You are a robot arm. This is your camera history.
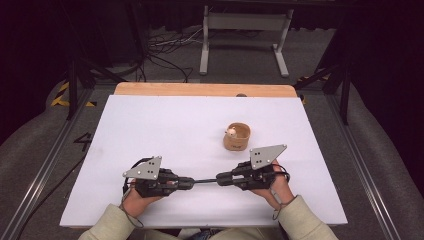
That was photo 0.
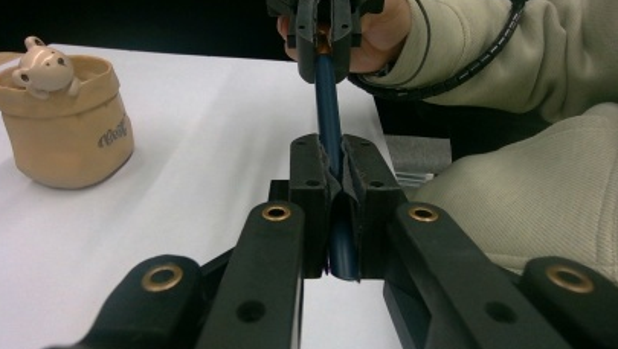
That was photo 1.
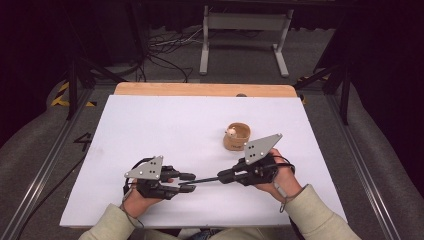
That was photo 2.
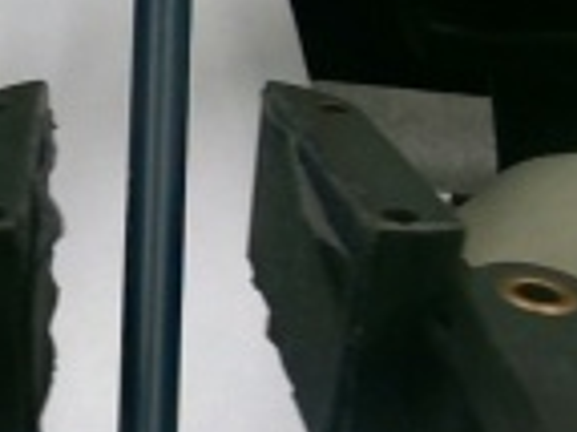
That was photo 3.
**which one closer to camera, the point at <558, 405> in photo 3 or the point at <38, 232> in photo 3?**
point at <558, 405> in photo 3

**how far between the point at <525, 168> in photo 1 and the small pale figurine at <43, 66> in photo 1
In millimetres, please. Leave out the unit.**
342

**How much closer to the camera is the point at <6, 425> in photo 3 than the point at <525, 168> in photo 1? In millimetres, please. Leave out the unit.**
175

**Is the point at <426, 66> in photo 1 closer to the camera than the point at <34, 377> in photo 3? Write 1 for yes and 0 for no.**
0

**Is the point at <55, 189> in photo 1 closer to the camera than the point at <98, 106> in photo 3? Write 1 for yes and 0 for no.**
1

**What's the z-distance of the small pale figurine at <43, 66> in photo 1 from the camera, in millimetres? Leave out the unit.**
200

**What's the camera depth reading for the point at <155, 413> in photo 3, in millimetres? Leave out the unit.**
113

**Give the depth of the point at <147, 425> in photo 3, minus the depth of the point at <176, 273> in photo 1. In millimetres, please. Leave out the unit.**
52

